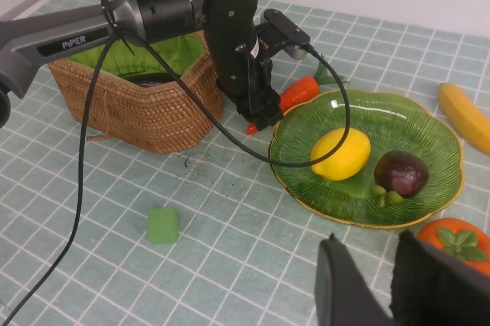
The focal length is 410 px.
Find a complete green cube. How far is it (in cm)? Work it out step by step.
Location: (162, 225)
Opposite edges: (163, 208), (163, 244)
Span in the image = 244 - 208 = 36 px
Physical span ~ 4.8 cm
Distance = focal length * physical span / span in the image = 410 * 4.8 / 36 = 54.7 cm
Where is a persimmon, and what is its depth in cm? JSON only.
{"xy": [454, 240], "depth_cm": 45.2}
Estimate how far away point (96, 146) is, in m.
0.69
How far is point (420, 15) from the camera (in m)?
0.79
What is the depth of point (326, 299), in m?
0.09
